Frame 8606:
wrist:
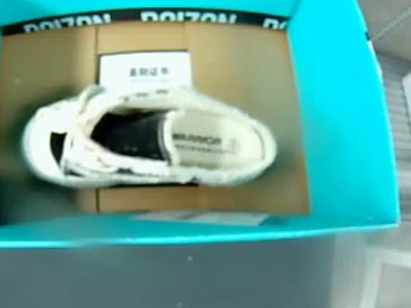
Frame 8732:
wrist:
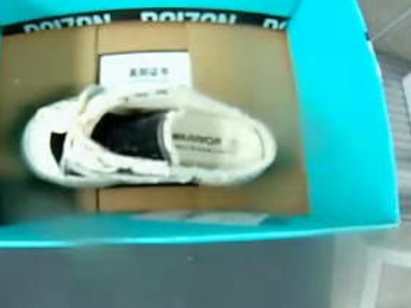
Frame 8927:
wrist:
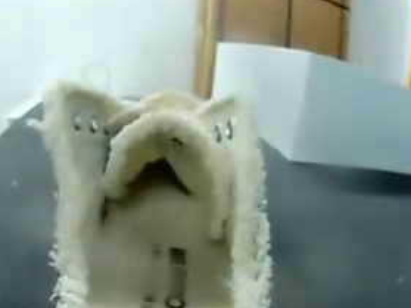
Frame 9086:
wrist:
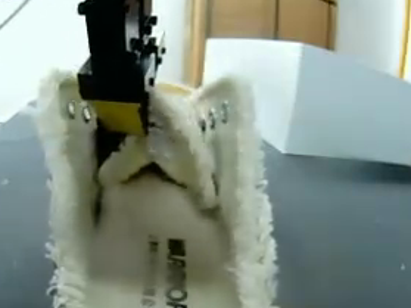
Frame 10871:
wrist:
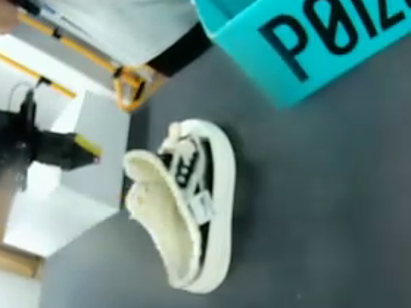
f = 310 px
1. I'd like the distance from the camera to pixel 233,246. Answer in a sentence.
Pixel 233,246 appears at a camera distance of 38.0 cm.
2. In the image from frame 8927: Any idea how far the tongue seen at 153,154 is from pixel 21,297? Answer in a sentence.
The vector from the tongue seen at 153,154 to pixel 21,297 has a length of 10.2 cm.
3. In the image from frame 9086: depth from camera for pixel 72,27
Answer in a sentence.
Along the camera's viewing axis, pixel 72,27 is 131.3 cm out.
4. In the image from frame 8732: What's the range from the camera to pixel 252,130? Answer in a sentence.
The distance from the camera to pixel 252,130 comes out to 32.2 cm.
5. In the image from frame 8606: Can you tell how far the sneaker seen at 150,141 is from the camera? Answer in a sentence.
The range from the camera to the sneaker seen at 150,141 is 26.5 cm.
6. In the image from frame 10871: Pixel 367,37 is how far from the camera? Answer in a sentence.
From the lens, pixel 367,37 is about 34.6 cm away.
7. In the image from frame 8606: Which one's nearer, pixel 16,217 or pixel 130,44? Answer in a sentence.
Between pixel 16,217 and pixel 130,44, the lens is nearest to pixel 16,217.
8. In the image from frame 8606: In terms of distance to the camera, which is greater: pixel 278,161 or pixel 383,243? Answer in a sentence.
Between pixel 278,161 and pixel 383,243, the object deeper in the scene is pixel 383,243.
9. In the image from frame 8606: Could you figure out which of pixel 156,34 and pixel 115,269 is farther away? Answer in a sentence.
Of pixel 156,34 and pixel 115,269, the one sitting further away is pixel 156,34.
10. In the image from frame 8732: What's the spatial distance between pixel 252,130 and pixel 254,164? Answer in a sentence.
The distance of pixel 252,130 from pixel 254,164 is about 3.5 cm.
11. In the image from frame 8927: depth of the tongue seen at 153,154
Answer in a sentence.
Seen from the camera, the tongue seen at 153,154 lies at a depth of 14.8 cm.
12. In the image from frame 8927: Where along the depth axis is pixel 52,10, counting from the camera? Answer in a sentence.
The depth of pixel 52,10 is 126.4 cm.
